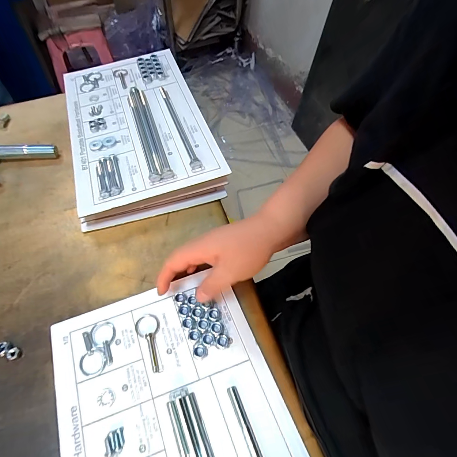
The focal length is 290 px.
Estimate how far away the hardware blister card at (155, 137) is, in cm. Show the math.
Endpoints: (76, 209), (231, 171)
Real size ≈ 27.6 cm
Apparent size = √((231 - 76)² + (209 - 171)²) = 160 px
Distance from the camera = focal length × real size / apparent size = 290 × 27.6 / 160 = 50.0 cm
